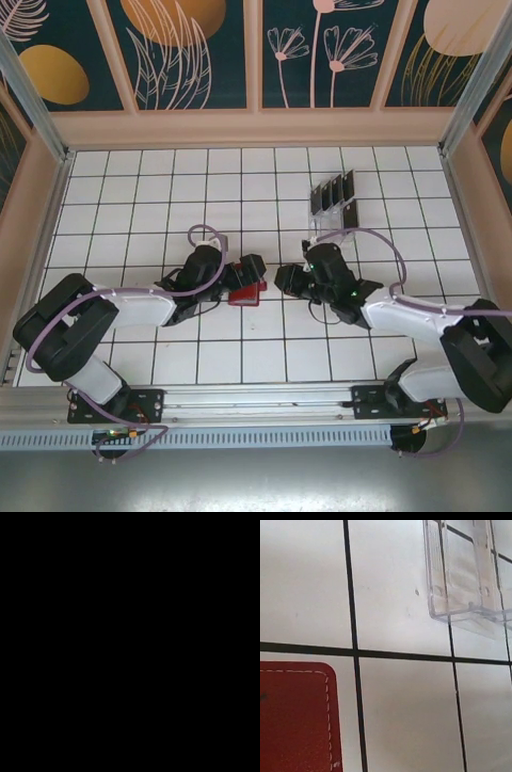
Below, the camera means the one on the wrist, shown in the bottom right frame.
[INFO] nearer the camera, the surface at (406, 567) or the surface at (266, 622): The surface at (266, 622).
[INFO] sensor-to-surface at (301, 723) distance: 10.8 centimetres.
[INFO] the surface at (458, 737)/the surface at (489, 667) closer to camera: The surface at (458, 737).
